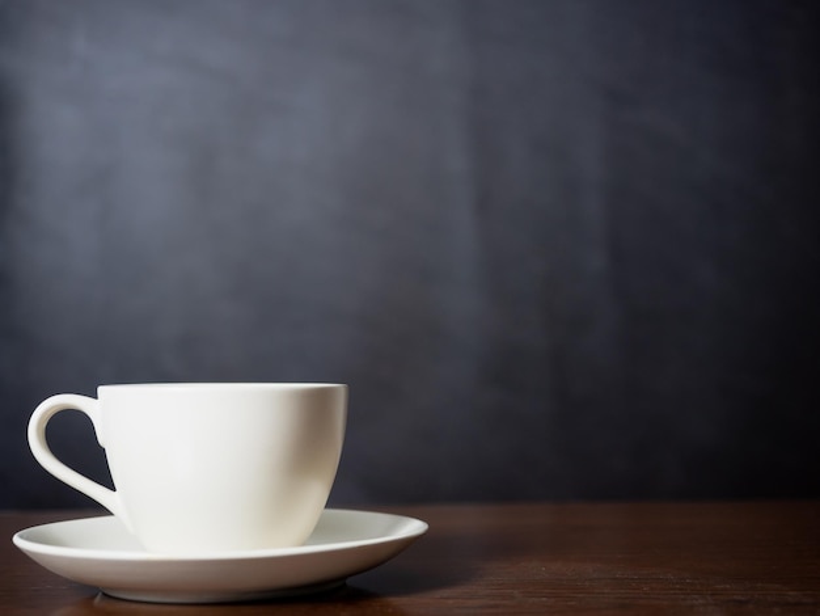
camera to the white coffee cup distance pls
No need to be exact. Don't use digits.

twenty-two inches

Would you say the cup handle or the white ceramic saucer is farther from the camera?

the cup handle

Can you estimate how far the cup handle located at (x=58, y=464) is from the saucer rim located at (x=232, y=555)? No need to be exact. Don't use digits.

five inches

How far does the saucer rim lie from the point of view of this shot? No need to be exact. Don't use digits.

twenty inches

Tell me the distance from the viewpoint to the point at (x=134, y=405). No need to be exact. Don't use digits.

twenty-two inches

